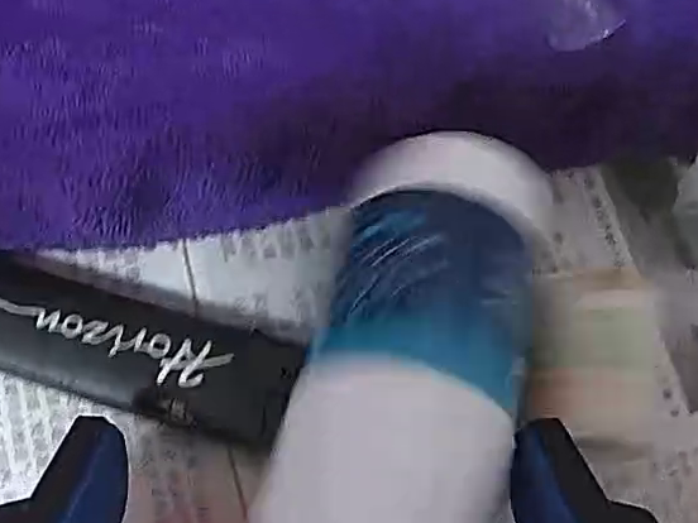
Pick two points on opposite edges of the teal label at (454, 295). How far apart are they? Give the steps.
Actual span ≈ 3.1 cm
Endpoints: (344, 263), (532, 318)
Apparent span = √((532 − 344)² + (318 − 263)²) = 196 px
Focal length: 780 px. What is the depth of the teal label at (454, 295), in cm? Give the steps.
Depth = focal length × actual span ÷ apparent span = 780 × 3.1 ÷ 196 = 12.3 cm
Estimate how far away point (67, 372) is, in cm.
13.3
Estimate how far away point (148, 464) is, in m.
0.138
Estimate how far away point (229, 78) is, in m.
0.168
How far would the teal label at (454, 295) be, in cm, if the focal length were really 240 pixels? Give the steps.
Depth = focal length × actual span ÷ apparent span = 240 × 3.1 ÷ 196 = 3.8 cm
